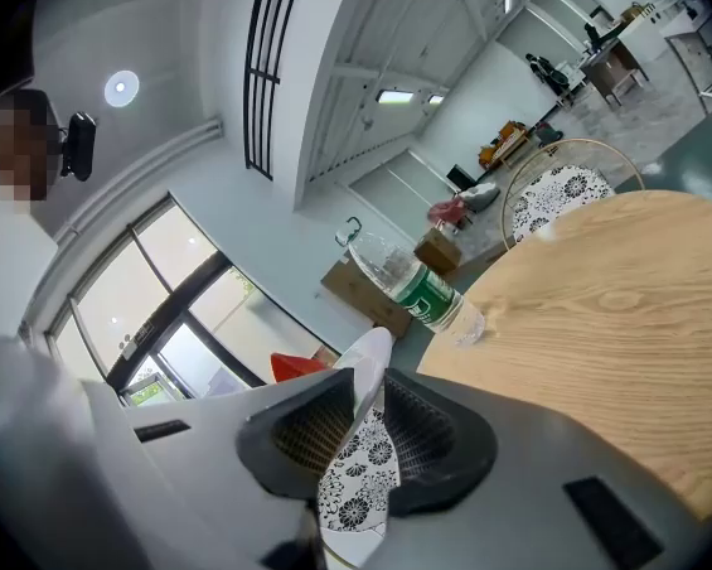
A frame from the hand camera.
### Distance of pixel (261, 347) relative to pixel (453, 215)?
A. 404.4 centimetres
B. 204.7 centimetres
A.

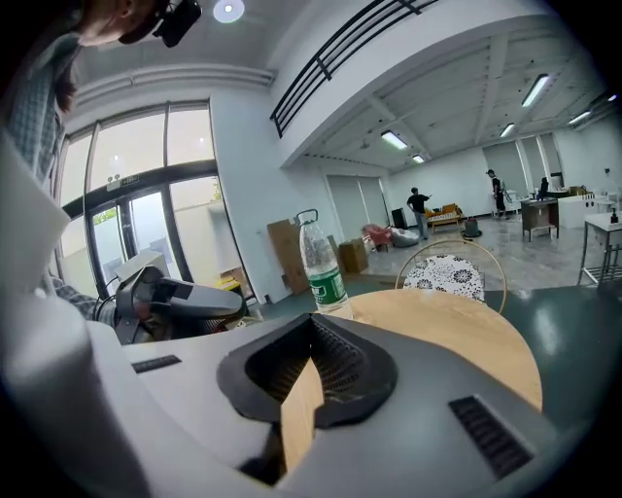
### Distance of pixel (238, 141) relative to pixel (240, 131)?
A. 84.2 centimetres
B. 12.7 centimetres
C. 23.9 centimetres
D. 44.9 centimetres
C.

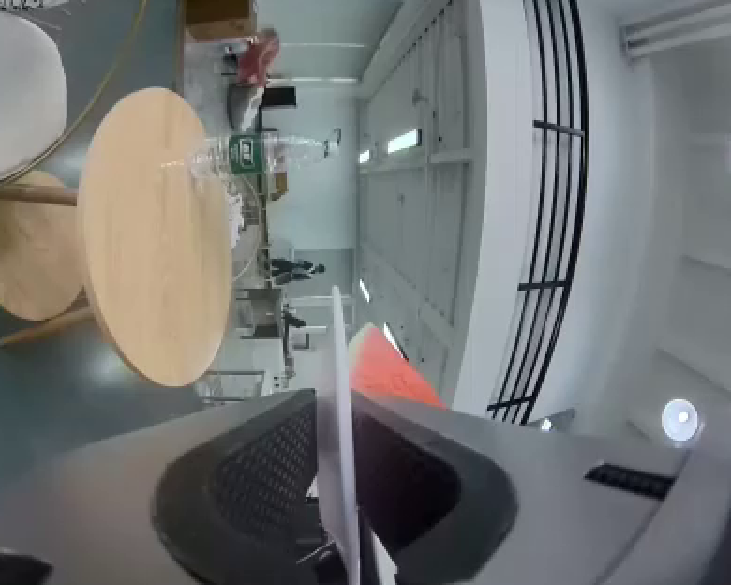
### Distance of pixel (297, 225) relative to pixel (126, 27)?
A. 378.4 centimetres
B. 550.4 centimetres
B.

